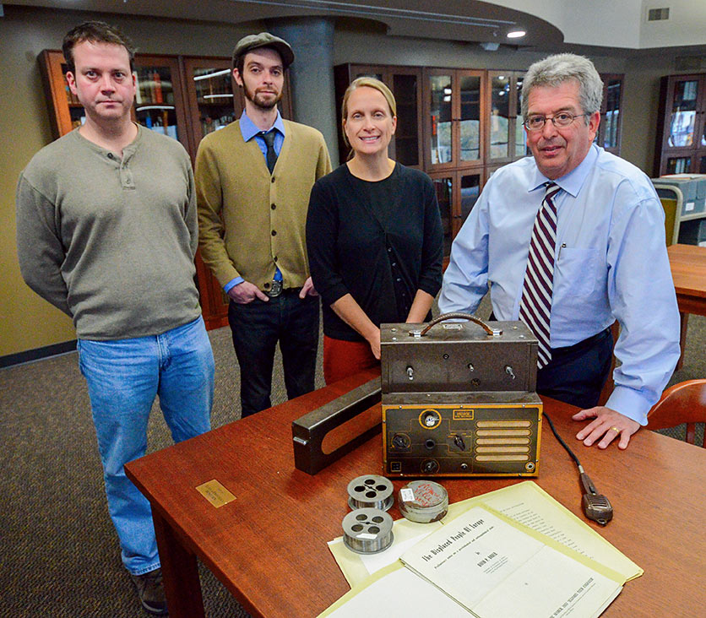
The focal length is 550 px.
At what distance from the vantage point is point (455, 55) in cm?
593

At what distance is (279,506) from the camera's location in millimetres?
1009

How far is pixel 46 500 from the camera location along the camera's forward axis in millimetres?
2293

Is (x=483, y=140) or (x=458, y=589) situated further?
(x=483, y=140)

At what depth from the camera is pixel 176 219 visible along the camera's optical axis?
1624mm

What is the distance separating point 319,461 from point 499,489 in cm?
35

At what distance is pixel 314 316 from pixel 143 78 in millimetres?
2677

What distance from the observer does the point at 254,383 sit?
210cm

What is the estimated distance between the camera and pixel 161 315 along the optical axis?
61.4 inches

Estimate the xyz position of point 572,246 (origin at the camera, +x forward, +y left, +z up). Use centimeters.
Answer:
(138, -56, 16)

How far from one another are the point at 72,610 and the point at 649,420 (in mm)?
1794

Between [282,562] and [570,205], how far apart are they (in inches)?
42.6

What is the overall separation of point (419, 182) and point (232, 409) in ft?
6.00

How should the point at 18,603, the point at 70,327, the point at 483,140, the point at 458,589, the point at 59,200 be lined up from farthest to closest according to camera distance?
the point at 483,140 → the point at 70,327 → the point at 18,603 → the point at 59,200 → the point at 458,589

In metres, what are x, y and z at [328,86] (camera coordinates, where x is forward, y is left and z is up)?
(4.55, 0.20, 1.86)

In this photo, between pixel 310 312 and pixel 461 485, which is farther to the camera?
pixel 310 312

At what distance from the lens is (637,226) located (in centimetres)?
128

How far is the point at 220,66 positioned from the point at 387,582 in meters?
4.06

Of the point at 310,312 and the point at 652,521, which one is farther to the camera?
the point at 310,312

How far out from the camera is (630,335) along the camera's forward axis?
1.28 metres

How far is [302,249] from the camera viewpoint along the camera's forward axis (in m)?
2.09

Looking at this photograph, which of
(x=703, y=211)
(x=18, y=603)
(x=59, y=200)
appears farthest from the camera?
(x=703, y=211)

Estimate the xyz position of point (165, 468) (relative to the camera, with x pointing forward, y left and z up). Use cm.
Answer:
(115, 40, -34)
